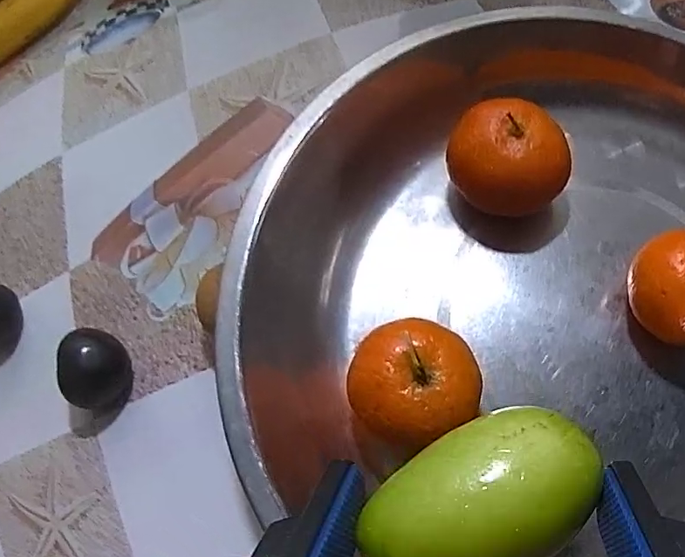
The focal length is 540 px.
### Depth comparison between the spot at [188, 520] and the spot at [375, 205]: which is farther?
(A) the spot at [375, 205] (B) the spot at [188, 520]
A

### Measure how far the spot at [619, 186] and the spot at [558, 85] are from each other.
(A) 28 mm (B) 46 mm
B

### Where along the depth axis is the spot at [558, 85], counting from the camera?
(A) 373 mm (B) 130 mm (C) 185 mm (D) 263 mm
C

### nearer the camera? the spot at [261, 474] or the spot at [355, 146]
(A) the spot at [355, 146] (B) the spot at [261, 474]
B

